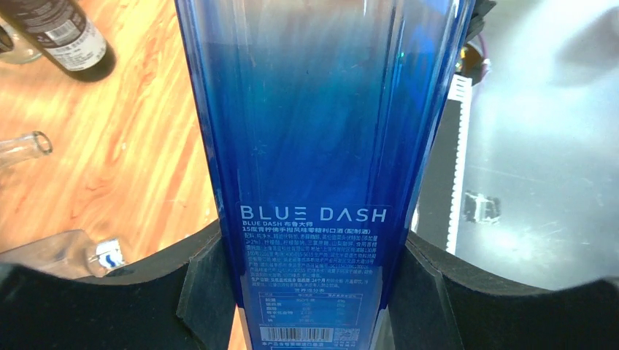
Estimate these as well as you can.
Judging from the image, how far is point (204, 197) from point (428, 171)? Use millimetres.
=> 330 mm
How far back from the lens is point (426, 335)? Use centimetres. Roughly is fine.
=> 9 cm
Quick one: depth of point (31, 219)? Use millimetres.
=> 399 mm
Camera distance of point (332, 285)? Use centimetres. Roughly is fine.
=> 11 cm
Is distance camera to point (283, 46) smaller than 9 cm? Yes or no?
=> yes
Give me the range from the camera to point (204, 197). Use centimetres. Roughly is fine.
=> 43 cm
